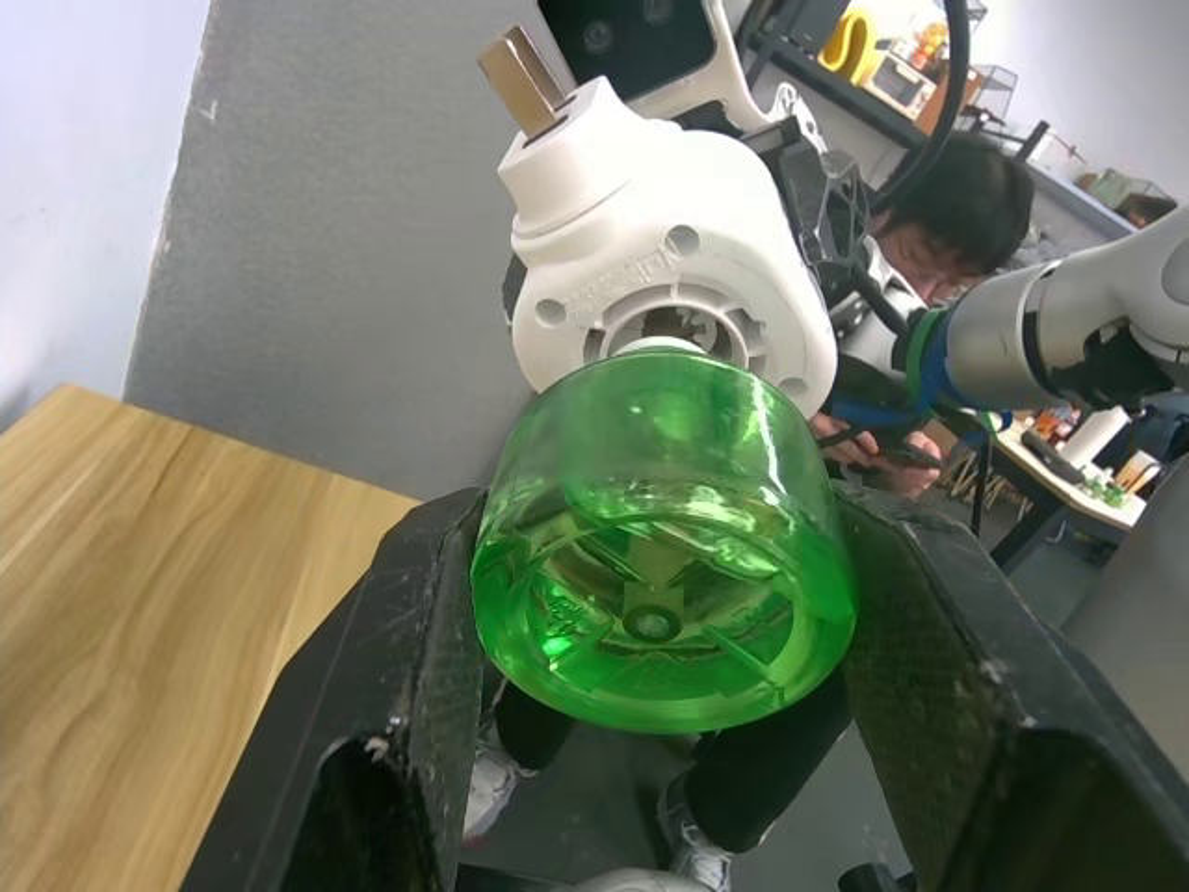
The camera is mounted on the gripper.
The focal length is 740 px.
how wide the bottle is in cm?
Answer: The physical width of the bottle comes out to 4.1 centimeters.
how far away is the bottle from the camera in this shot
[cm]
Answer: The depth at the bottle is 8.0 centimeters.
